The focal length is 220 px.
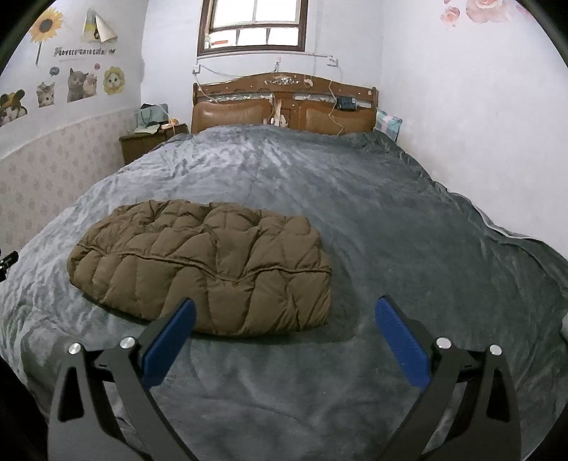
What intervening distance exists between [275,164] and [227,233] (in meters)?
0.74

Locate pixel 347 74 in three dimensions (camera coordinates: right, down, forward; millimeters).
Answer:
(572, -1493, 1642)

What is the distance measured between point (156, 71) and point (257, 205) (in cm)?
227.6

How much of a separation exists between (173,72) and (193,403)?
100.81 inches

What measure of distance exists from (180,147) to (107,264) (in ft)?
4.18

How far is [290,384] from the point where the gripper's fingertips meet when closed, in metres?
0.20

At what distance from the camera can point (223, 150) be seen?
4.054 ft

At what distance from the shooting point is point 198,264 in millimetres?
308

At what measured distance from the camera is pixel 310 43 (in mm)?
1486

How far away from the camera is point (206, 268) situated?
31.0 centimetres

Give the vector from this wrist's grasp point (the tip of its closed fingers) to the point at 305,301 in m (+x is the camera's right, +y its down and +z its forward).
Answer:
(0.024, 0.055, 0.149)

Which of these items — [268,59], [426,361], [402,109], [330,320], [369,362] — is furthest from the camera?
[268,59]

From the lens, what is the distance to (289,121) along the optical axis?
1777mm

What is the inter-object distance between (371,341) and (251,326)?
184 mm

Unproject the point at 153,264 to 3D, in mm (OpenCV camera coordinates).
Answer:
(-201, 49, 288)

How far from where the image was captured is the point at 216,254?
0.34 metres

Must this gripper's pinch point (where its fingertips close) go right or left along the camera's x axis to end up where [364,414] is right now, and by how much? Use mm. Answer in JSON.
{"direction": "right", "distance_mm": 98}

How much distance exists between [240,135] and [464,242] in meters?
1.50

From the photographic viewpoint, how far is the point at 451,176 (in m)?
0.88

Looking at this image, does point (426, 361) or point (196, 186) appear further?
point (196, 186)

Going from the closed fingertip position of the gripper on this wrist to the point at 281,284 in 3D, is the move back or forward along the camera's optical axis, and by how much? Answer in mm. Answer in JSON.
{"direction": "forward", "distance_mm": 163}

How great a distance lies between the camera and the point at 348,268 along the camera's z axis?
0.44 m

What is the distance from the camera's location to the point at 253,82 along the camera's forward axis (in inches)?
66.91

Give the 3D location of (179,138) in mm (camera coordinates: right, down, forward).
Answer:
(-888, -780, 1563)

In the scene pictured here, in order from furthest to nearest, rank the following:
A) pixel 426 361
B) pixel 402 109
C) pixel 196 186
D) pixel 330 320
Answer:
pixel 402 109, pixel 196 186, pixel 330 320, pixel 426 361

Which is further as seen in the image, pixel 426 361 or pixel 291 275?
pixel 291 275

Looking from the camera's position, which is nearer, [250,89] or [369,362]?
[369,362]
